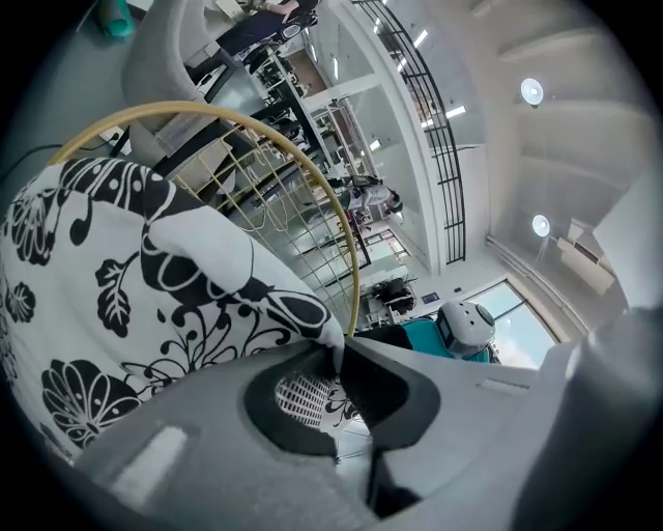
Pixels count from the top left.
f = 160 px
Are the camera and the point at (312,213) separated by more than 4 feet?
yes
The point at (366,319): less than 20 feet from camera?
yes
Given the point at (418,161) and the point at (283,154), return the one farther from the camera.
Looking at the point at (418,161) and the point at (283,154), the one further back is the point at (418,161).
